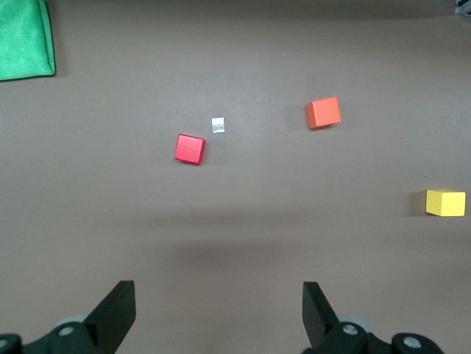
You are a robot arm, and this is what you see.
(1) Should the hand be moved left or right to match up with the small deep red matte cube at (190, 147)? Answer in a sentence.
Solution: To center on the small deep red matte cube at (190, 147), the arm must translate left.
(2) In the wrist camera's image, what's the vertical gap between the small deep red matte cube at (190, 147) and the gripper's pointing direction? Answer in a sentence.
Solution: Viewed through the wrist-mounted camera, the small deep red matte cube at (190, 147) is displaced vertically from the gripper's boresight by 3.6 inches up.
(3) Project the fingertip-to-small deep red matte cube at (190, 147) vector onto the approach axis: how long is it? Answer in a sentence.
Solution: The along-axis distance from the fingertips to the small deep red matte cube at (190, 147) works out to 15.2 inches.
